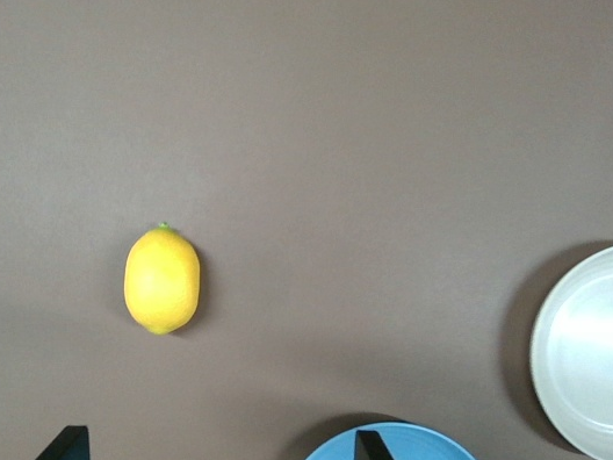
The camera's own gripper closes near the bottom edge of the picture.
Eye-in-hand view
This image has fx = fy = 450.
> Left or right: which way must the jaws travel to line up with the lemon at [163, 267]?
left
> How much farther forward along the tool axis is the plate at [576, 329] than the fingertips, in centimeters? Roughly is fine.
about 23 cm
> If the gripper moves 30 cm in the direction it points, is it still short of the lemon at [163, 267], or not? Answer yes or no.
no
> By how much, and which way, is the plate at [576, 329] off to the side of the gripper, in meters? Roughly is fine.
right: 0.30 m
